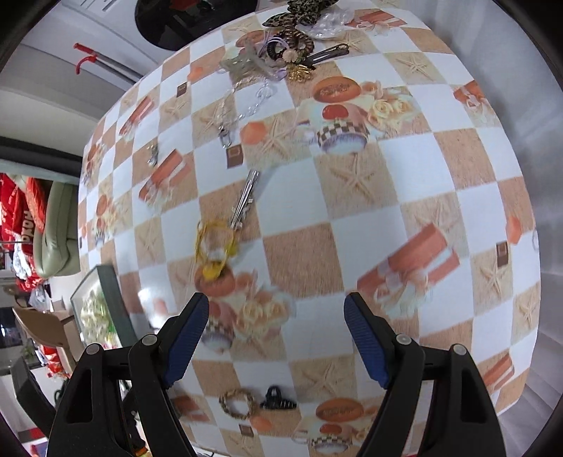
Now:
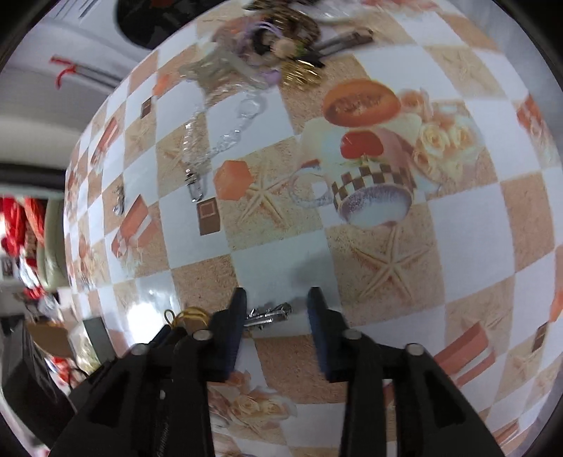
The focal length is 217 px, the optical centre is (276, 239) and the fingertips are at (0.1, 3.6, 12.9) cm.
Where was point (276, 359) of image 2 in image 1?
[279, 254]
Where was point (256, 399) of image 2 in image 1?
[261, 301]
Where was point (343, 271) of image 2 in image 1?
[325, 181]
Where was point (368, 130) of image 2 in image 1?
[339, 104]
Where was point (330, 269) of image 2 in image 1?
[316, 180]
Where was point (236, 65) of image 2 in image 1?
[258, 64]
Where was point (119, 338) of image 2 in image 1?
[131, 280]
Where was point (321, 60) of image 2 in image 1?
[313, 64]
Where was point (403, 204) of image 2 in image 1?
[361, 143]
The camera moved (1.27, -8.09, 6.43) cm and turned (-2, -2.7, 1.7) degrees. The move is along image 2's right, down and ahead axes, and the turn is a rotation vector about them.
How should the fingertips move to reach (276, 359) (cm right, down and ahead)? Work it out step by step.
Match in image 1: (279, 254)
Lens distortion: too large to triangulate
Depth by eye ≈ 14.0 cm
Right of the camera ≈ 0.0 cm
Down from the camera ≈ 8.7 cm
Offset = (right, down, depth) − fingertips = (0.0, 8.7, 14.0) − (0.1, 3.6, 12.9) = (-0.1, 5.1, 1.1) cm
If I closed now, would that point be between the fingertips? no
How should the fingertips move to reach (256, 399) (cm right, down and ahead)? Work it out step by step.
Match in image 1: (261, 301)
Lens distortion: too large to triangulate
Depth by eye ≈ 14.7 cm
Right of the camera ≈ -1.6 cm
Down from the camera ≈ 13.5 cm
Offset = (right, down, depth) − fingertips = (-1.6, 13.5, 14.7) − (0.1, 3.6, 12.9) = (-1.7, 9.9, 1.8) cm
If I closed now, would that point be between the fingertips? no
